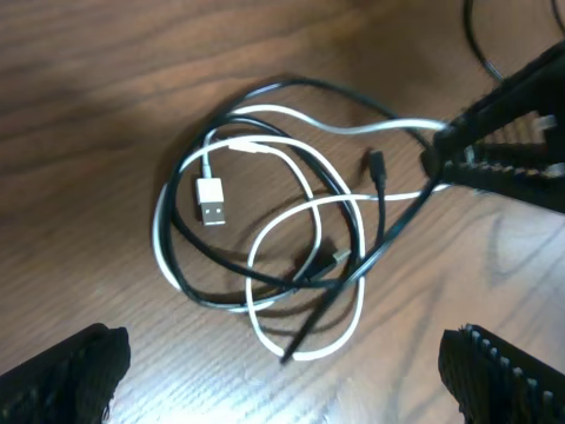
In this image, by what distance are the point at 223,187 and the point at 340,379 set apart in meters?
0.135

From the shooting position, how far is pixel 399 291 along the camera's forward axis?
0.846 feet

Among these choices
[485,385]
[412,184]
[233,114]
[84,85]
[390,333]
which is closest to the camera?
[485,385]

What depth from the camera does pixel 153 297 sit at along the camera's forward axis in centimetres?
19.6

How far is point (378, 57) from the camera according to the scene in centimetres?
28.3

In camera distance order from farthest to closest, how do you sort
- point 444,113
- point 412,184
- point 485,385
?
point 444,113 → point 412,184 → point 485,385

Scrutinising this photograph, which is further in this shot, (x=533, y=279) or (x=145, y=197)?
(x=533, y=279)

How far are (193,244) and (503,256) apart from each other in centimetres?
24.7

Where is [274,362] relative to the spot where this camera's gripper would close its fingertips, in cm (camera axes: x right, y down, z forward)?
(-0.5, 5.1, 12.1)

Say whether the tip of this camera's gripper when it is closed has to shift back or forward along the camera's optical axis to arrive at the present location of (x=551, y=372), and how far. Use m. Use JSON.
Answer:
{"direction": "back", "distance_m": 0.026}

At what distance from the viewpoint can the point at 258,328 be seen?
0.692 ft

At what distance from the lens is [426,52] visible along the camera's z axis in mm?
305

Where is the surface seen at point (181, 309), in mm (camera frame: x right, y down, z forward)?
(-53, 51, 200)

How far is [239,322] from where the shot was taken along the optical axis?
21.1 cm

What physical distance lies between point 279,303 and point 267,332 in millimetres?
18

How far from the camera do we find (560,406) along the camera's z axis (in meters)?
0.063

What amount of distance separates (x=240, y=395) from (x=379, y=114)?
0.205 m

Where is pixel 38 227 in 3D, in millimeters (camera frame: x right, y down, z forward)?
(-115, 8, 180)

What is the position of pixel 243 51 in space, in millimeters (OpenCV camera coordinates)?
(-24, -100, 238)

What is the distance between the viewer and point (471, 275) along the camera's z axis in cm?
28.7

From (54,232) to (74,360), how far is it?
0.120 m

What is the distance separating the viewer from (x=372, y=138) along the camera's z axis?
0.269 m

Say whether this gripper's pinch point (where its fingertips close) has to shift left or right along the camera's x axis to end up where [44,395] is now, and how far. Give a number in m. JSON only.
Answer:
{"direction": "left", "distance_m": 0.046}

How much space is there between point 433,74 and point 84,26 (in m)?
0.249

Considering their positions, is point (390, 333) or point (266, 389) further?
point (390, 333)

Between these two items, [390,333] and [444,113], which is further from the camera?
[444,113]

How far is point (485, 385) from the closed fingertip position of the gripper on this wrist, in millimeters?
47
